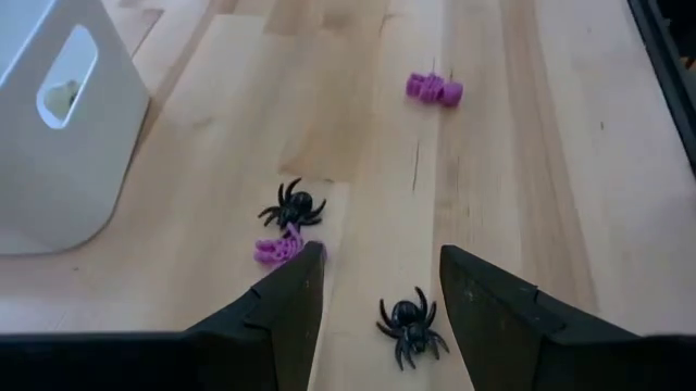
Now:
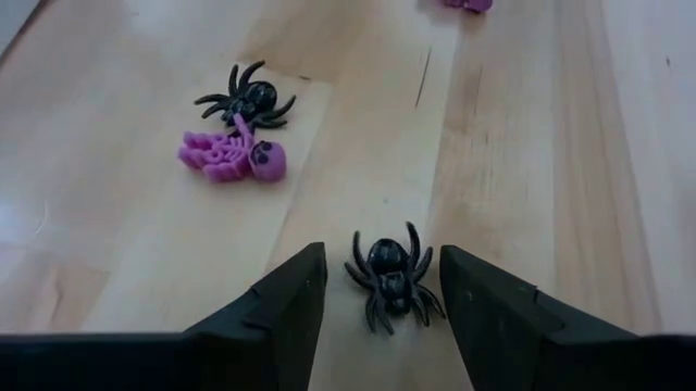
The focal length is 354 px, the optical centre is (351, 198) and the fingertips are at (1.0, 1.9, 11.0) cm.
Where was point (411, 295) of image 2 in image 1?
[425, 338]
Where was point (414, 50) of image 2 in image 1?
[406, 144]
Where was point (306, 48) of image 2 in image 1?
[326, 156]
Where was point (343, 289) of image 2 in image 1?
[377, 339]
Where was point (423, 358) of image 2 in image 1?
[440, 384]
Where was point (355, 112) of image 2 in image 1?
[369, 203]
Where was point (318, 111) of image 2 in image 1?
[342, 206]
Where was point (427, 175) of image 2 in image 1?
[427, 248]
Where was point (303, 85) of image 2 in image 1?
[329, 186]
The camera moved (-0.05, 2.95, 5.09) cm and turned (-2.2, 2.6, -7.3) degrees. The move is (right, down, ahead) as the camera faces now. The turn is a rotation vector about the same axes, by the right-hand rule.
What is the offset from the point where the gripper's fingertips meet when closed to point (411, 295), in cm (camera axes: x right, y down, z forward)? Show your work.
Match in image 1: (425, 338)
Lens distortion: small
Without the rotation = (425, 338) rotated by (2.2, -2.6, 7.3) degrees = (390, 329)
Shift in y = 329 - 295 = 34 px
Pixels from centre = 329 - 198 = 131 px
Depth = (focal length * move down - pixels from centre * move ahead) / shift = (354 * 2.95 - 131 * 5.09) / 34 = (1044.3 - 666.79) / 34 = 377.51 / 34 = 11.1 cm
Right of the camera = (x - centre x) * depth / focal length = (411 - 351) * 11.1 / 354 = 1.9 cm
Down from the camera = (y - centre y) * depth / focal length = (295 - 198) * 11.1 / 354 = 3.0 cm
Offset = (right, down, depth) - fingertips = (1.9, 3.0, 11.1) - (1.0, 1.9, 11.0) = (0.9, 1.1, 0.1) cm
Is that point where the fingertips would close? maybe
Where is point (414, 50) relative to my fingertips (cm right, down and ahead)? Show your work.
Match in image 1: (406, 144)
Lens distortion: small
Without the rotation = (406, 144) rotated by (2.2, -2.6, 7.3) degrees = (397, 137)
Shift in y = 137 - 50 = 87 px
Pixels from centre = 137 - 198 = -61 px
Depth = (focal length * move down - pixels from centre * move ahead) / shift = (354 * 2.95 - (-61) * 5.09) / 87 = (1044.3 - (-310.49)) / 87 = 1354.79 / 87 = 15.6 cm
Right of the camera = (x - centre x) * depth / focal length = (414 - 351) * 15.6 / 354 = 2.8 cm
Down from the camera = (y - centre y) * depth / focal length = (50 - 198) * 15.6 / 354 = -6.5 cm
Offset = (right, down, depth) - fingertips = (2.8, -6.5, 15.6) - (1.0, 1.9, 11.0) = (1.8, -8.4, 4.6) cm
Is that point where the fingertips would close? no
